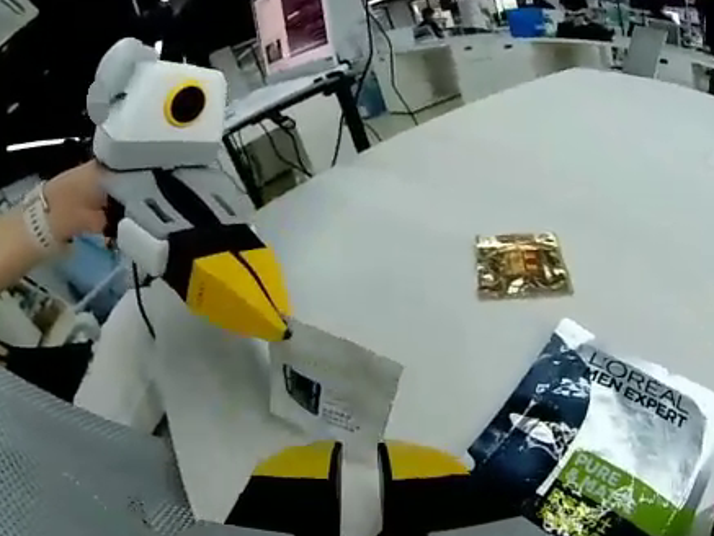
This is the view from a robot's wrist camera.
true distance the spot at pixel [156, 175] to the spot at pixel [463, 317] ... 203 millimetres
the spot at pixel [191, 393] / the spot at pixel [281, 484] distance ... 184 millimetres
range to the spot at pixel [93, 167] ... 174 millimetres
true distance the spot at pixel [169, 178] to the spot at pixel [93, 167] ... 64 millimetres
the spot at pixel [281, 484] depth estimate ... 75 millimetres
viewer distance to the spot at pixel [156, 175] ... 173 millimetres
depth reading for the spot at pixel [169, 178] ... 181 millimetres
